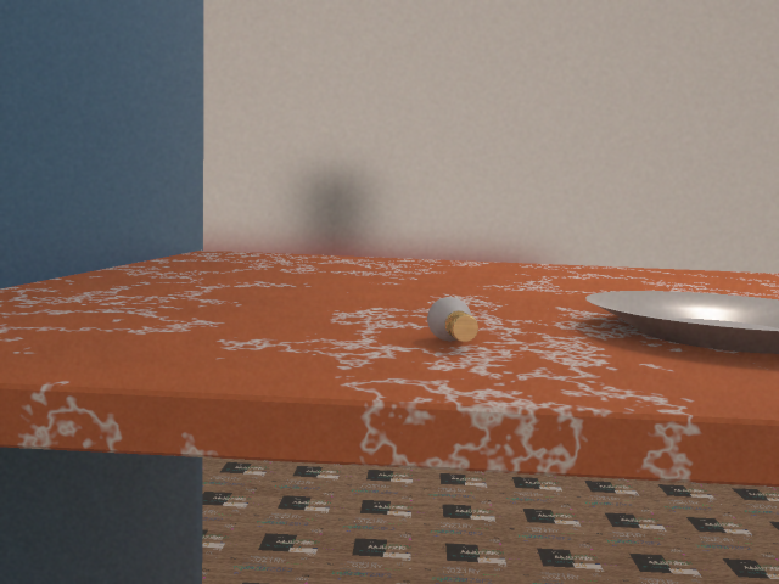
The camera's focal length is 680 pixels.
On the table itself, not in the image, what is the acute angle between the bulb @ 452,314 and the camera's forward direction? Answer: ~11°
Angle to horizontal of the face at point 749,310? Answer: ~24°
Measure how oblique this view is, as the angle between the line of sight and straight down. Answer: ~83°
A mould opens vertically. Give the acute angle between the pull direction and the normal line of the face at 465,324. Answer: ~89°
